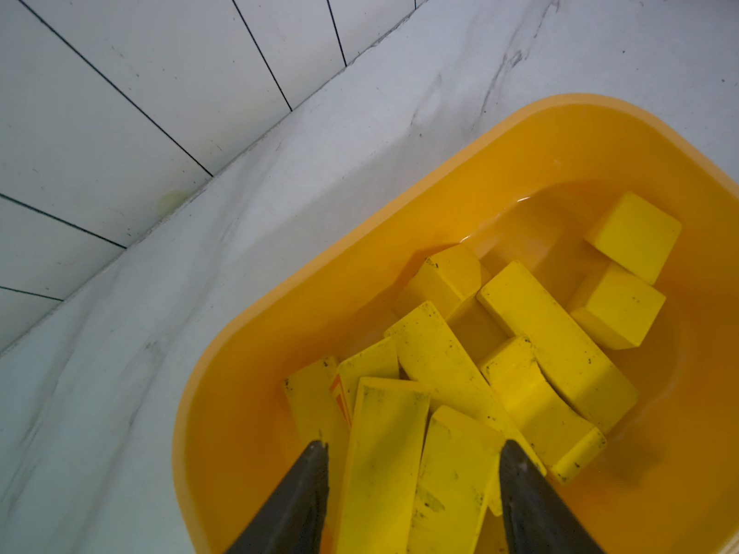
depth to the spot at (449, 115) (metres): 0.217
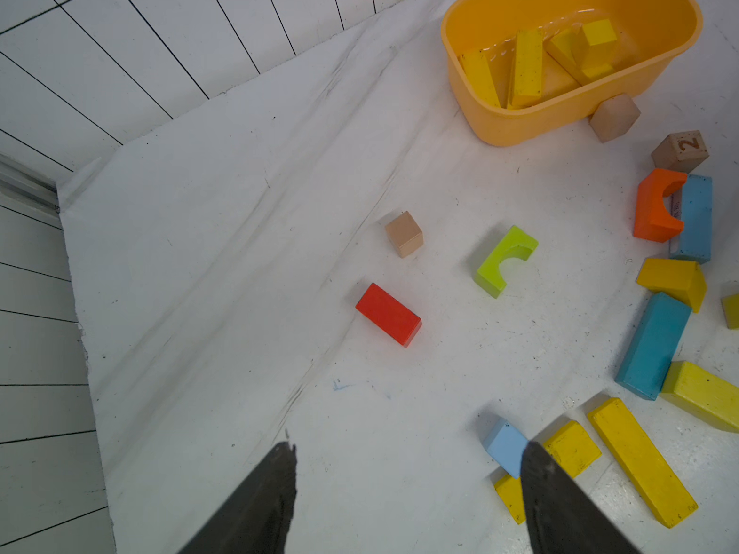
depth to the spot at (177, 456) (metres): 0.331
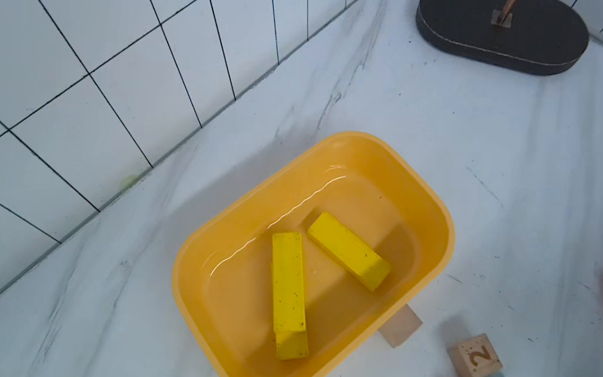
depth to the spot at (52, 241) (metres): 0.412
